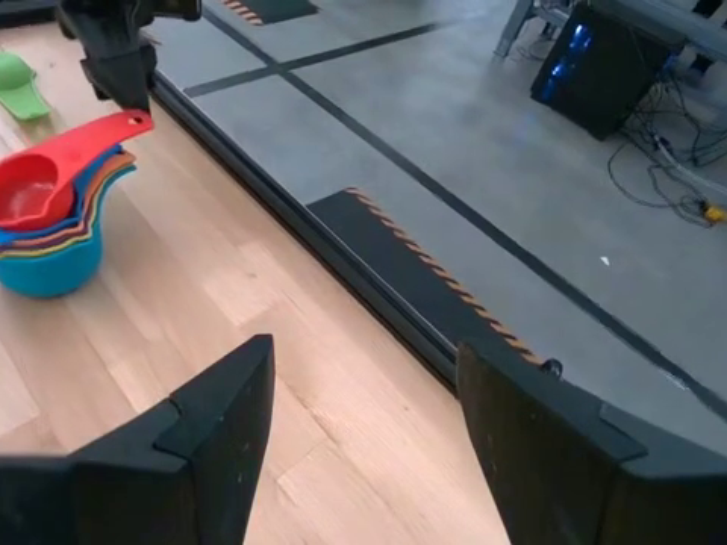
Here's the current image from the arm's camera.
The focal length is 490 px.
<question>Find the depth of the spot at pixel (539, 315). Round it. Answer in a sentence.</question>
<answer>The depth at the spot at pixel (539, 315) is 1.7 m.</answer>
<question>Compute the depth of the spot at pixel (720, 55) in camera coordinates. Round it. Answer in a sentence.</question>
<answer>The range from the camera to the spot at pixel (720, 55) is 2.3 m.</answer>
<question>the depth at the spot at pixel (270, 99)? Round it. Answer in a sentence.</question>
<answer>As far as I can tell, the spot at pixel (270, 99) is 2.1 m from the camera.</answer>
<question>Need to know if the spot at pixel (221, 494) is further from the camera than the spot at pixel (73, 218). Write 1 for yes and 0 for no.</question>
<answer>0</answer>
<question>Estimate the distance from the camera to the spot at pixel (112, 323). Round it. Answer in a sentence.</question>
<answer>Looking through the camera, the spot at pixel (112, 323) is about 0.3 m away.</answer>
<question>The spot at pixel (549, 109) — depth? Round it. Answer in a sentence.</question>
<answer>The z-distance from the camera to the spot at pixel (549, 109) is 2.7 m.</answer>
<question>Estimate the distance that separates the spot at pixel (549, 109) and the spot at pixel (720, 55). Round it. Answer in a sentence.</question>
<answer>A string stretched from the spot at pixel (549, 109) to the spot at pixel (720, 55) would measure 0.7 m.</answer>
